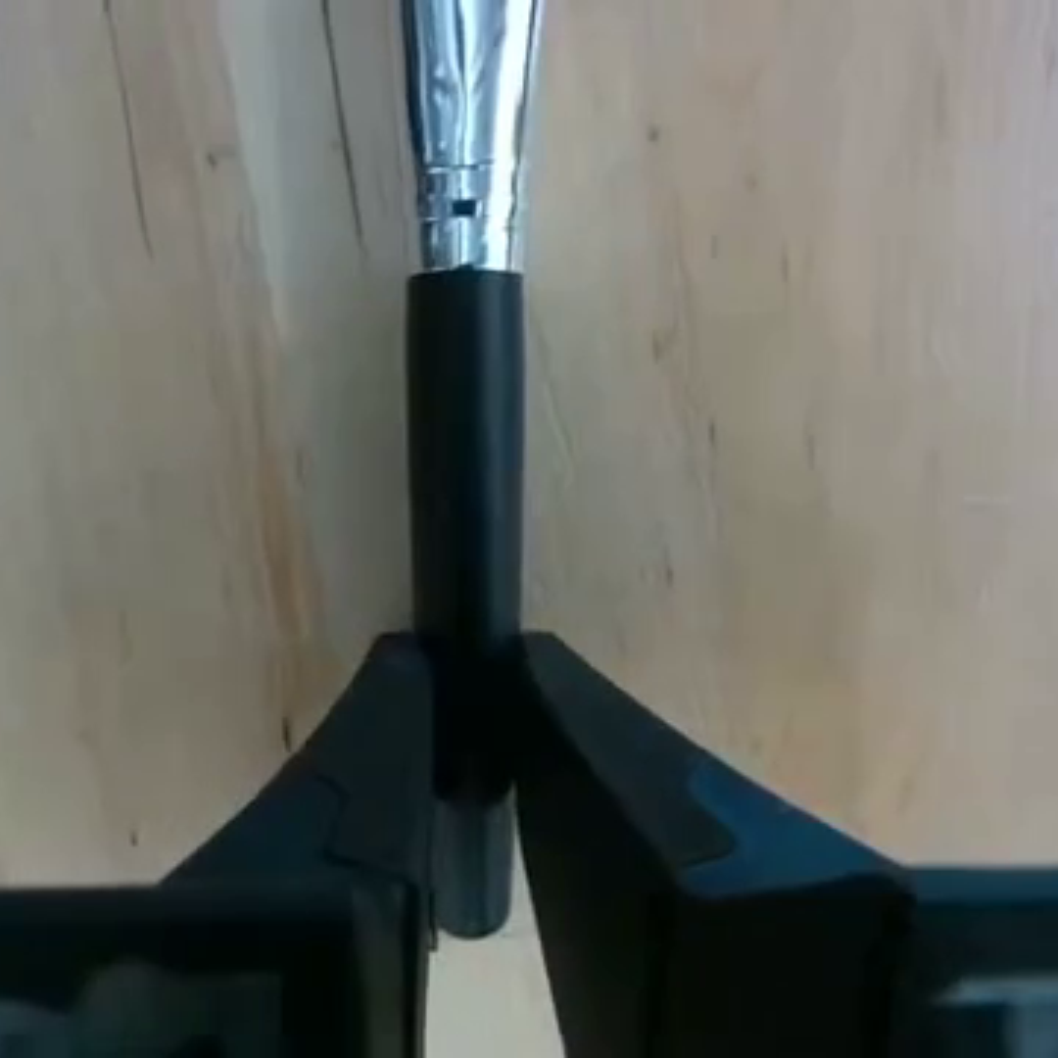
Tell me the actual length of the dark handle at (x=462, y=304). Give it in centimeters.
6.8 centimeters
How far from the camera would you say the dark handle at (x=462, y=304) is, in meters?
0.091 meters
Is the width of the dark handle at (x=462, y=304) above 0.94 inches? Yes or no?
no
